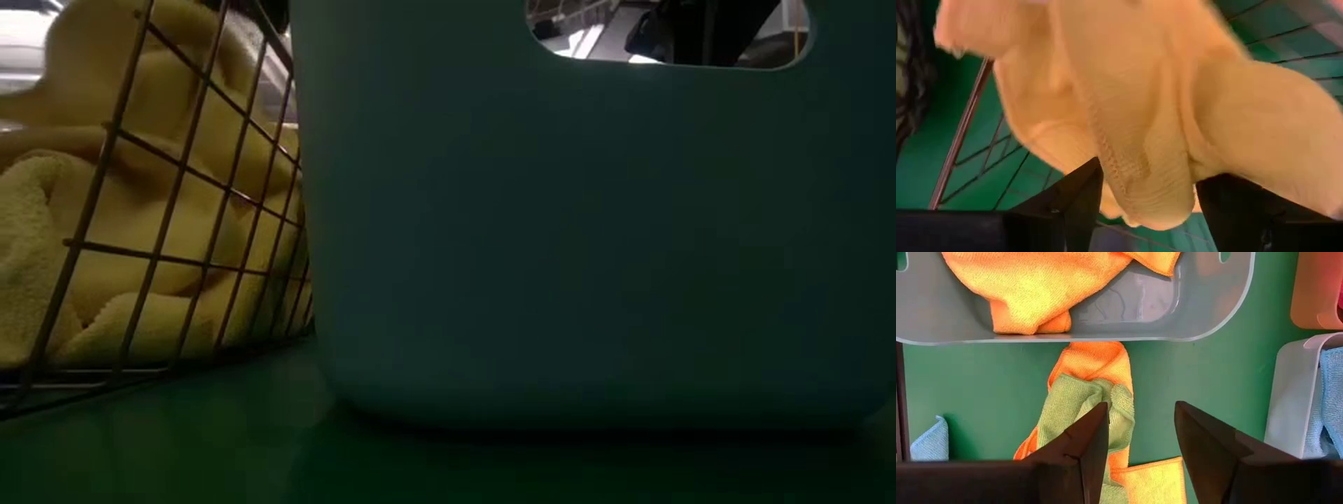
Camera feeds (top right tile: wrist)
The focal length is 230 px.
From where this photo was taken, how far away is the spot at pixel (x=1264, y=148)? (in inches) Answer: 3.1 in
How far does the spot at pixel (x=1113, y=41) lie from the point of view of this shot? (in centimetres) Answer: 9.0 cm
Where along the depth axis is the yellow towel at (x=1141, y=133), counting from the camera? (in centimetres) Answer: 8.8 cm
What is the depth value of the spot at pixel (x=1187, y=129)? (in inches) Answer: 3.5 in
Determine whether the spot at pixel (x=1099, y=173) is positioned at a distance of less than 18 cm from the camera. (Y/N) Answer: Y
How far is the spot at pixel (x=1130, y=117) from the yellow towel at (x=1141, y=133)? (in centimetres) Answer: 0.7 cm
